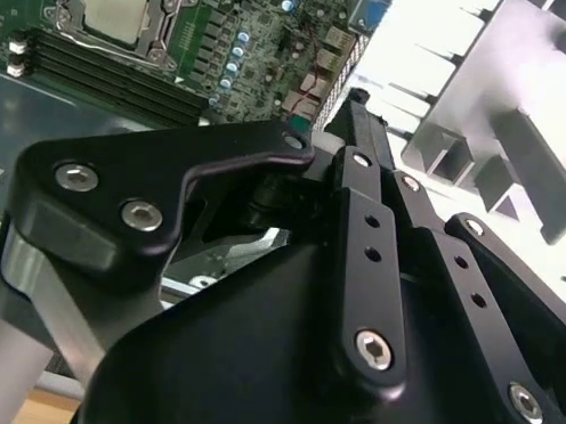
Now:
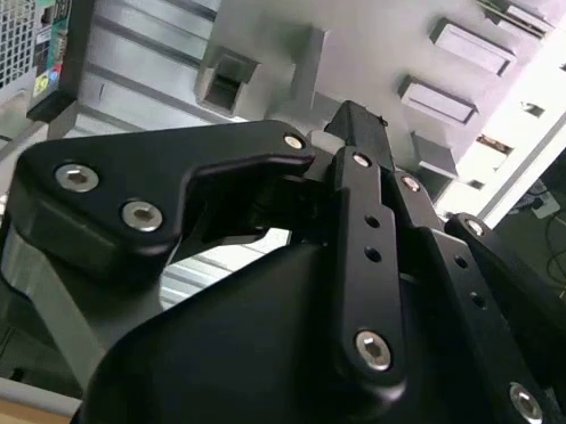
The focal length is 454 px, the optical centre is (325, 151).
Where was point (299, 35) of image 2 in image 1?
[505, 117]
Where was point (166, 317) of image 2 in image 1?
on the gripper
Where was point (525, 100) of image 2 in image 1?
out of view
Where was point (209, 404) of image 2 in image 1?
on the gripper
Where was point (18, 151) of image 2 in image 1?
hidden
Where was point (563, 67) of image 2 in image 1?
out of view
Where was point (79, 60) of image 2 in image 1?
hidden
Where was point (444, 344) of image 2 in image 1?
on the gripper
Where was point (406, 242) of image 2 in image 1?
on the gripper
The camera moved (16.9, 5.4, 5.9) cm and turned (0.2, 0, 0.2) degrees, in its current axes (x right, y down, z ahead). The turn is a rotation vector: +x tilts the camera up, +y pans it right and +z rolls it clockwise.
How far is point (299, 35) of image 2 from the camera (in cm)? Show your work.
Match in image 1: (505, 117)
Lens distortion: small
With the camera's turn undone = (505, 117) rotated by (-0.2, 0, -0.2) degrees = (505, 118)
Shift in x = 505 − 299 = 206 px
Pixels from centre = 505 − 325 = 180 px
Depth = (focal length × move right − pixels from centre × move ahead) / shift = (454 × 16.9 − 180 × 5.9) / 206 = (7672.6 − 1062) / 206 = 6610.6 / 206 = 32.1 cm
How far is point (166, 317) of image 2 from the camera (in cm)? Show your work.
Match in image 1: it moves with the camera, so can't triangulate
Depth ≈ 6.4 cm
